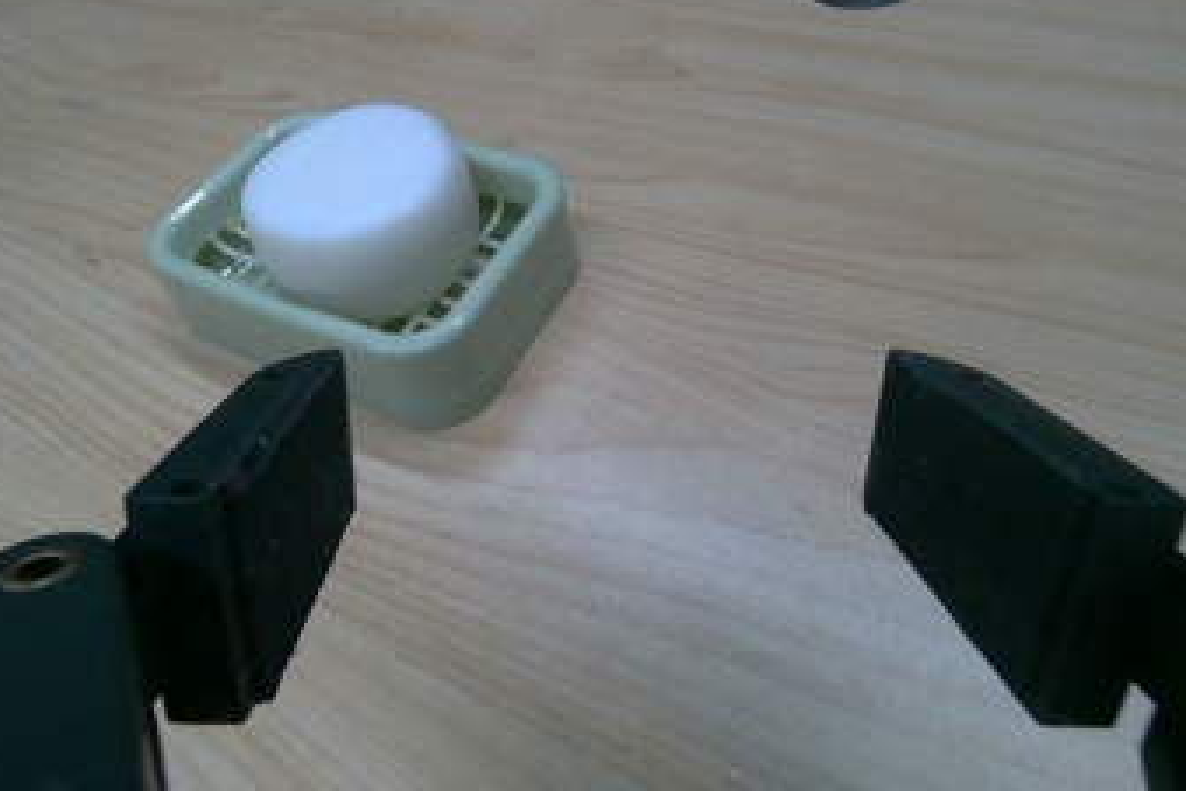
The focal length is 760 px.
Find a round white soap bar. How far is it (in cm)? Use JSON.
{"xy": [362, 190], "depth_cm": 20.5}
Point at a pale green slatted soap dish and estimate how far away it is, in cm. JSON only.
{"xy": [432, 362], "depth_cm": 19.8}
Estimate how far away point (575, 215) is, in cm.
26.5
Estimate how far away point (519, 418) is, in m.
0.216
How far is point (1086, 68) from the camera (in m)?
0.273
